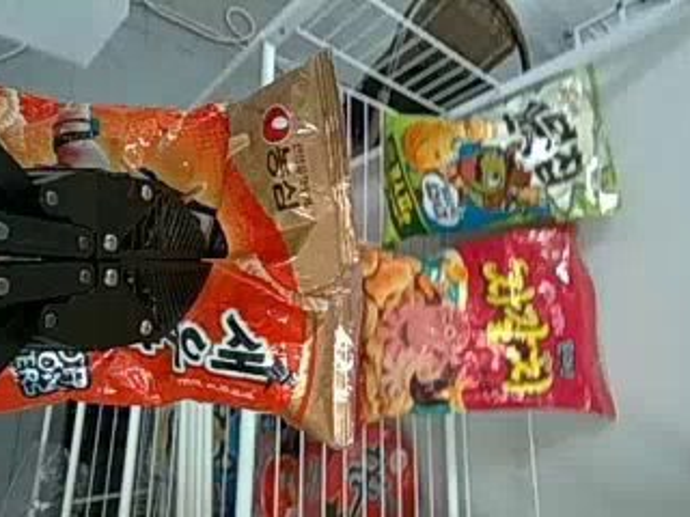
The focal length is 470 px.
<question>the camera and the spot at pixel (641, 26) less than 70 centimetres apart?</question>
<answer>Yes.</answer>
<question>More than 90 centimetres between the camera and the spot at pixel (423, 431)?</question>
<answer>No.</answer>
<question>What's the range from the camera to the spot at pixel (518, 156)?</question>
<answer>About 44.2 centimetres.</answer>
